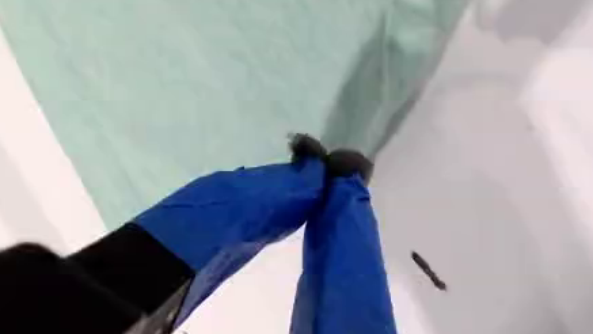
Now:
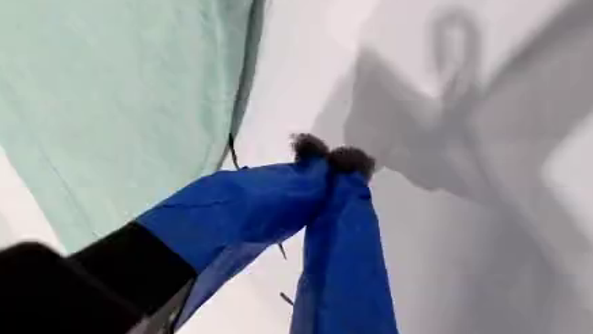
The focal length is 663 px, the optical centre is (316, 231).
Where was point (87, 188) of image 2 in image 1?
[142, 172]
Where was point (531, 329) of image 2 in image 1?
out of view
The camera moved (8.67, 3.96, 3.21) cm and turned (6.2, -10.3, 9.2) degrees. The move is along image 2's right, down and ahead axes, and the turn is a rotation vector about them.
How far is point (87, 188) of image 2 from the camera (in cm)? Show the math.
Match in image 1: (142, 172)
Lens distortion: small
Without the rotation = (142, 172) rotated by (-6.2, 10.3, -9.2) degrees = (264, 263)
Parallax in x = 264 - 87 = 177 px
Pixels from centre = 264 - 316 = -52 px
Depth = (focal length * move right - pixels from centre * move ahead) / parallax = (663 * 8.67 - (-52) * 3.21) / 177 = (5748.21 - (-166.92)) / 177 = 5915.13 / 177 = 33.4 cm
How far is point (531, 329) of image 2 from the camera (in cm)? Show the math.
Match in image 1: out of view, so can't triangulate
Estimated depth ~ 17.6 cm
